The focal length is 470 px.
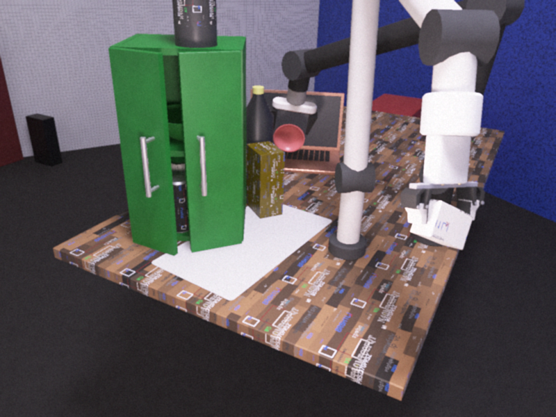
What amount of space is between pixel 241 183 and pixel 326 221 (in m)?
0.30

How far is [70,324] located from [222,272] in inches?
49.68

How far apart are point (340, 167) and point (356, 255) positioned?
210mm

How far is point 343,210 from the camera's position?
1.05m

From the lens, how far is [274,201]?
1241 millimetres

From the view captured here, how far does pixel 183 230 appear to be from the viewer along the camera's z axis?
1.13m

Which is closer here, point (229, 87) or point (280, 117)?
point (229, 87)

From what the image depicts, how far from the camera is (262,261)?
106.0 cm

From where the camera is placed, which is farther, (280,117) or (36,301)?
(36,301)

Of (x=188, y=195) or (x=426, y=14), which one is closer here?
(x=426, y=14)

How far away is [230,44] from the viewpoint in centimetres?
101.4

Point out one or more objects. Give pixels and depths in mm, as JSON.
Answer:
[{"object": "bowl", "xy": [288, 137], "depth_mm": 1474}, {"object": "box", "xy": [265, 178], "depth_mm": 1199}]

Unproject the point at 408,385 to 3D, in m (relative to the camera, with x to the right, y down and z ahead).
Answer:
(0.481, 0.652, 1.727)

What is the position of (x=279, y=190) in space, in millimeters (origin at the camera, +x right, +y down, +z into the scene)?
(5, -47, 1234)

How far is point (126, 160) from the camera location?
1.01 m

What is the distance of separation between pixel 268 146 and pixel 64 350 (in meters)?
1.24

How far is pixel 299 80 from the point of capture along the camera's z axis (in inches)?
51.90

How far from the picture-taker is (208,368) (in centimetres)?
177.5
